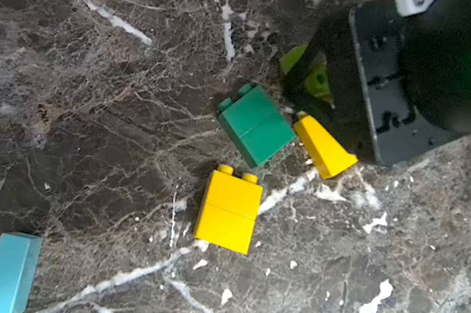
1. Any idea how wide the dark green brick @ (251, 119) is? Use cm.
3.6cm
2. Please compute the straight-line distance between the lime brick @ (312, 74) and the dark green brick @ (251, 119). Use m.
0.044m
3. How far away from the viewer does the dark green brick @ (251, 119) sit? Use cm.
26.4cm
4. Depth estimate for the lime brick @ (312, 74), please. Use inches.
9.9in
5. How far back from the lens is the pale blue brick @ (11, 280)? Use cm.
21.3cm
